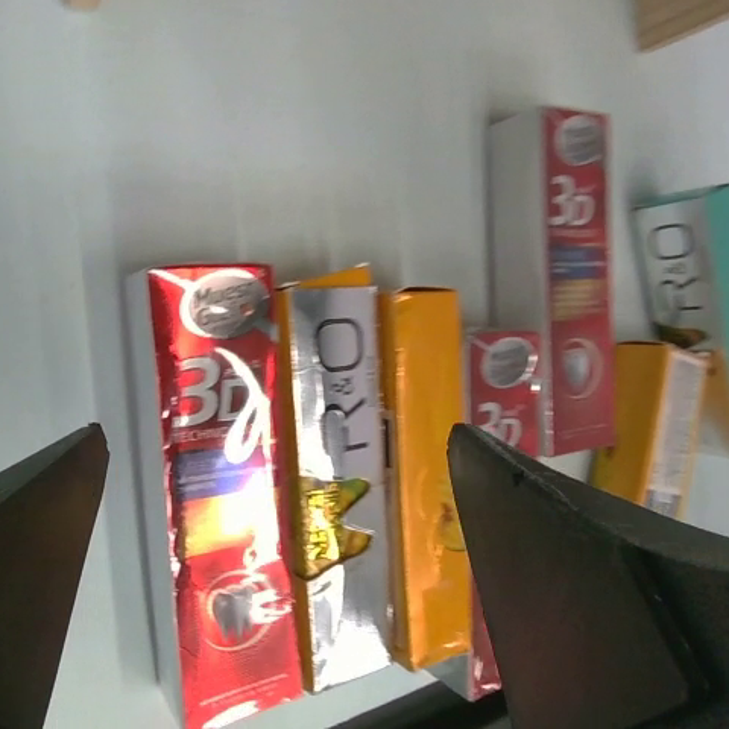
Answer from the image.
(1) camera to the red box near column 207, row 318 distance pls
Measure in centimeters. Digits only.
Solution: 24.0
(2) To get my fingers lined up with the red box near column 207, row 318, which way and how far do I move sideways? Measure in centimeters. Digits only. Positive means right.
Solution: -2.8
(3) What's the sideways correction so the jaws line up with the teal carton near column 690, row 234? Measure in centimeters. Digits only. Positive means right.
Solution: 27.3
(4) how far till the fingertips are even with the teal carton near column 690, row 234
Measure in centimeters. Digits only.
Solution: 23.4
